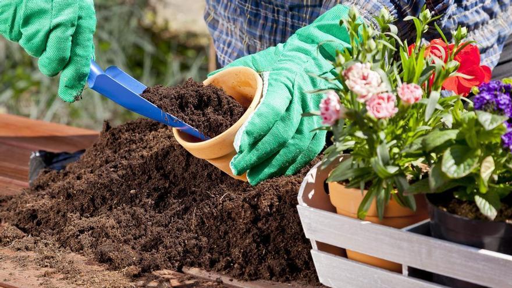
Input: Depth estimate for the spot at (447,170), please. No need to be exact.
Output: Around 862 mm.
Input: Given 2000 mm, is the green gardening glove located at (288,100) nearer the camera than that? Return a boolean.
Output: True
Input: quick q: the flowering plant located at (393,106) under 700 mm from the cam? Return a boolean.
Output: False
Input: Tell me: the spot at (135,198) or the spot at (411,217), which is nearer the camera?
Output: The spot at (411,217) is closer to the camera.
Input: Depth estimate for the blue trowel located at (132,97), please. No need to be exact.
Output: I'd estimate 1109 mm.
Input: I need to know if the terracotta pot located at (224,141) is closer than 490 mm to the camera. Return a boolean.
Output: False
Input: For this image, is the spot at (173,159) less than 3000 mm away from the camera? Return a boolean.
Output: True
